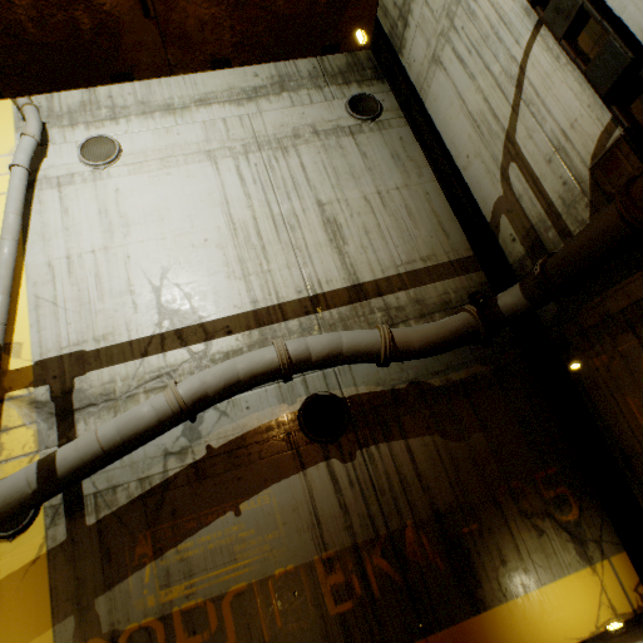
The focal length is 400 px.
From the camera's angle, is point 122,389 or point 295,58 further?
point 122,389

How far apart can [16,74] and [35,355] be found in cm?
453

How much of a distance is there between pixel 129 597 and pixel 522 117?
353 inches

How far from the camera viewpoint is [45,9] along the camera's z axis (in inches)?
124

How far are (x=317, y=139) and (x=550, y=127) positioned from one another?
463 centimetres

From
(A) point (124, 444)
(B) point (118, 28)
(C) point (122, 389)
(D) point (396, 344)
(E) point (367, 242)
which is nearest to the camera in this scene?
(B) point (118, 28)

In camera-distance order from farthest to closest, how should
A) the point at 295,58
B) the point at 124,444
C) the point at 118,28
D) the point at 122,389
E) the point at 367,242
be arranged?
the point at 367,242, the point at 122,389, the point at 124,444, the point at 295,58, the point at 118,28

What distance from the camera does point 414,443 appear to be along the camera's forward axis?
21.0 feet

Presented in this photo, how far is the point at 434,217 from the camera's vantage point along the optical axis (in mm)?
8224

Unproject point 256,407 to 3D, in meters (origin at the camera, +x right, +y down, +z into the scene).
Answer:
(-1.06, 1.41, 6.44)

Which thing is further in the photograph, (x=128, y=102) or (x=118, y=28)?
(x=128, y=102)

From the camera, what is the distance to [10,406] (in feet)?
20.3

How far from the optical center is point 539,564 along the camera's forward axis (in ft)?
19.2

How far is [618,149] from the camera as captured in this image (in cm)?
474

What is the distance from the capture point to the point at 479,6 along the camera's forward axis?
21.7 feet

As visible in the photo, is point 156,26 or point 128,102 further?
point 128,102

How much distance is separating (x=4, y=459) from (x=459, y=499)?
22.5ft

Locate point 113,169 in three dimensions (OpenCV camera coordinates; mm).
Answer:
(-4124, -2986, 8082)

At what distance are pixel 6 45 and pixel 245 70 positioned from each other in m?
7.18

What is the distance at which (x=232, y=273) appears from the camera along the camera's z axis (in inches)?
290

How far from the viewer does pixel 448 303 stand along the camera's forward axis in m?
7.46

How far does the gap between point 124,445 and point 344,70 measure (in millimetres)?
9333

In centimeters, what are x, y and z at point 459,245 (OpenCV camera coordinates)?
(273, -150, 800)
